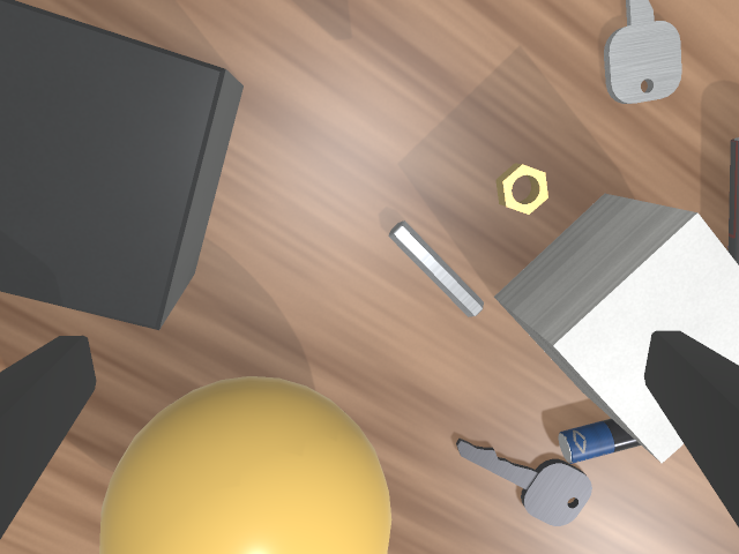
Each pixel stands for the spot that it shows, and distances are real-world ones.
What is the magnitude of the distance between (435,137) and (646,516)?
0.497 ft

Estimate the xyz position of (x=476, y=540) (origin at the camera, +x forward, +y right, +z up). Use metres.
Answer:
(0.218, 0.036, -0.090)

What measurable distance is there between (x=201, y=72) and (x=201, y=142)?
0.52 inches

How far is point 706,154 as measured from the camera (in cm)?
19.7

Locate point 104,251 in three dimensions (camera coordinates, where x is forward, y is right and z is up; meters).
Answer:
(0.128, -0.053, 0.005)

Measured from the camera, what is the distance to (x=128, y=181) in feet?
0.41

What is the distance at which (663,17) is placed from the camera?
0.611 ft

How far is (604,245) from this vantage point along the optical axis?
0.566ft

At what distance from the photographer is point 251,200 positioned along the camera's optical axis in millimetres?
183

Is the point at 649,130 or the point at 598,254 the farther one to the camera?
the point at 649,130

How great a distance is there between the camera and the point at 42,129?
122 millimetres

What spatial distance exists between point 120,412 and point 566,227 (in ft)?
0.48

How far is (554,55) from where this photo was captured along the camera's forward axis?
18.5 centimetres

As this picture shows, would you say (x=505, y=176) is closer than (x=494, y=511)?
Yes

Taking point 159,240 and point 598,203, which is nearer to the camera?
point 159,240

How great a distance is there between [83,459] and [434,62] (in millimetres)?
157

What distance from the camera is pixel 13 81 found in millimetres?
119
